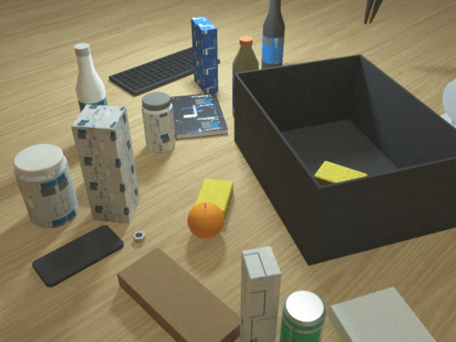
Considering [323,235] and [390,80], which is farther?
[390,80]

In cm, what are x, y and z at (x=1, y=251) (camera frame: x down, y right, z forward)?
(14.2, -39.8, 85.5)

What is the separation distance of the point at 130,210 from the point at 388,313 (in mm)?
477

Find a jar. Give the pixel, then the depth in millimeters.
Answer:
[45,185], 836 millimeters

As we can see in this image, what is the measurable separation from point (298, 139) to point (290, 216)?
307 mm

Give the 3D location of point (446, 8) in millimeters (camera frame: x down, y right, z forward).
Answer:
(-602, 811, 1810)

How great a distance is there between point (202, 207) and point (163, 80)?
1.947 feet

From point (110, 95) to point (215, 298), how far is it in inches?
29.58

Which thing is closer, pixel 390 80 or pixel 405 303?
pixel 405 303

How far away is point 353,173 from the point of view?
963 millimetres

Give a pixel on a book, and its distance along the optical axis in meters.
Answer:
(197,116), 1.185 meters

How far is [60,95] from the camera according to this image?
4.264ft

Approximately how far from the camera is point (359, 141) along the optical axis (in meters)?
1.115

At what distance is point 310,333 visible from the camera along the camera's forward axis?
59.0 centimetres

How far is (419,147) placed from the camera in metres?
0.950

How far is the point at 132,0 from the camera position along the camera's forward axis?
1.905 metres

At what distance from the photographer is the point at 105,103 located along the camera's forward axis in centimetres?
106.3

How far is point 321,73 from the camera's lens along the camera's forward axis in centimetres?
108.6

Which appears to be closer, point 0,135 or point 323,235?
point 323,235
